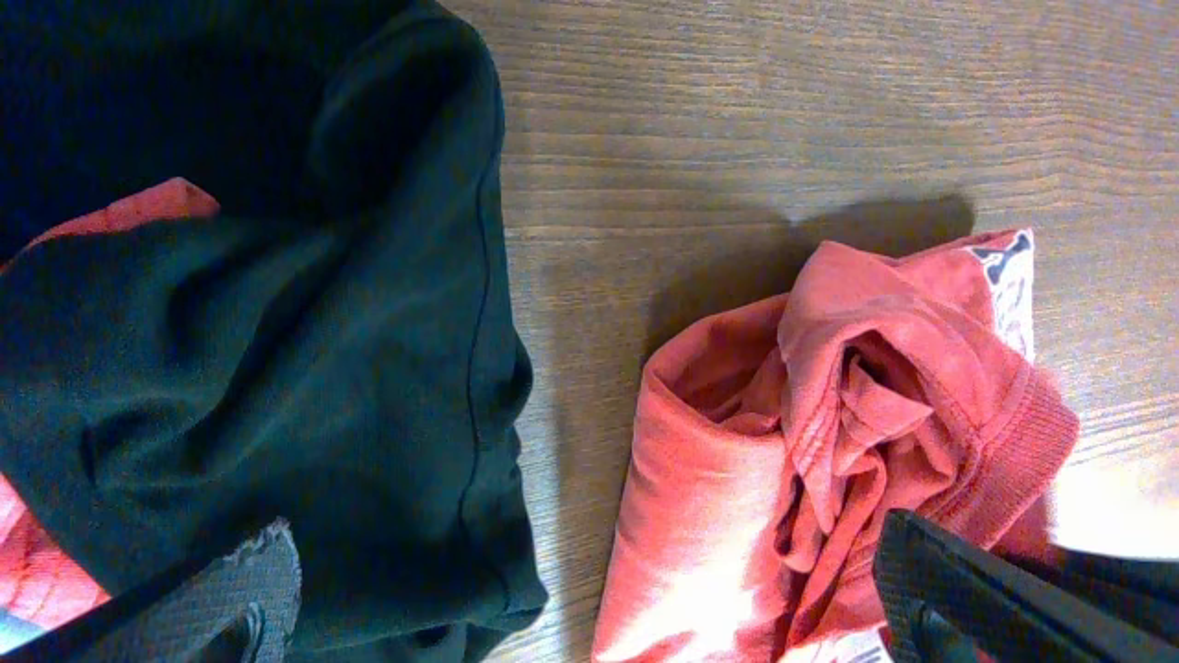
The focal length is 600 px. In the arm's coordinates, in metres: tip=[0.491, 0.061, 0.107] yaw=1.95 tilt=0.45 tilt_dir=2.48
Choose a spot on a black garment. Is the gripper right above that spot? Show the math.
Black garment: at (264, 360)
Going straight down, the gripper lands at: (474, 386)
Error right in the picture ~ -0.050 m
Error up in the picture ~ 0.018 m
Picture right, in the arm's axes = (cos(yaw), sin(yaw)) = (cos(1.95), sin(1.95)) = (-0.370, 0.929)
Picture up, in the arm's axes = (-sin(yaw), cos(yaw)) = (-0.929, -0.370)
Move = error right * picture right + error up * picture up = -0.050 * (-0.370, 0.929) + 0.018 * (-0.929, -0.370) = (0.002, -0.053) m
Target = tip + move = (0.491, 0.061) + (0.002, -0.053) = (0.493, 0.008) m
Length of the move = sqrt(0.002**2 + (-0.053)**2) = 0.053 m
Lined up (within 0.02 m)? 0.053 >= 0.02, so no
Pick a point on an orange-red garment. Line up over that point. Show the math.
Orange-red garment: at (850, 402)
Going straight down, the gripper lands at: (474, 386)
Error right in the picture ~ 0.106 m
Error up in the picture ~ -0.007 m
Picture right, in the arm's axes = (cos(yaw), sin(yaw)) = (cos(1.95), sin(1.95)) = (-0.370, 0.929)
Picture up, in the arm's axes = (-sin(yaw), cos(yaw)) = (-0.929, -0.370)
Move = error right * picture right + error up * picture up = 0.106 * (-0.370, 0.929) + (-0.007) * (-0.929, -0.370) = (-0.033, 0.101) m
Target = tip + move = (0.491, 0.061) + (-0.033, 0.101) = (0.458, 0.162) m
Length of the move = sqrt((-0.033)**2 + 0.101**2) = 0.106 m
Lined up to begin with (within 0.02 m)? 0.106 >= 0.02, so no
